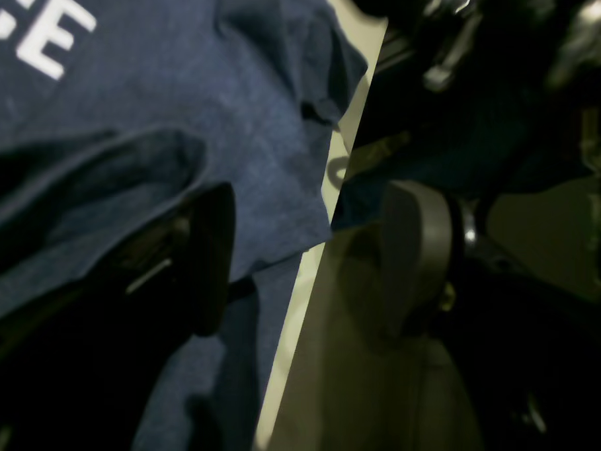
The depth of the spot at pixel 270,412 is 0.21 m.
The spot at pixel 281,50 lies at roughly 0.21 m from the camera.
The picture puts the spot at pixel 315,96 at a depth of 0.28 m.
Measured point to point, the spot at pixel 225,7 and the spot at pixel 281,50 are 0.04 m apart.
Checking the spot at pixel 237,383 against the spot at pixel 358,102, the farther from the camera turns out to be the spot at pixel 358,102.
